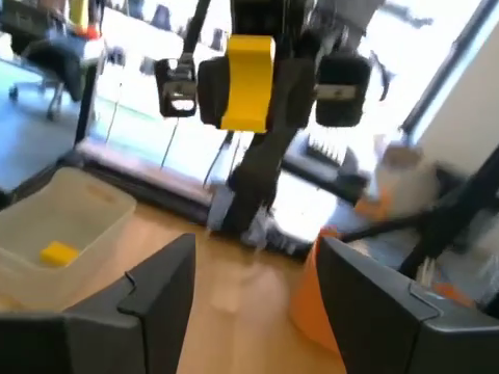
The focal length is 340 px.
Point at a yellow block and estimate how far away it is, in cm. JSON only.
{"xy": [248, 47], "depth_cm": 23.7}
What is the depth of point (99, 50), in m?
1.986
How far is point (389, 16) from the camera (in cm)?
294.8
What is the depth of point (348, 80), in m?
0.292
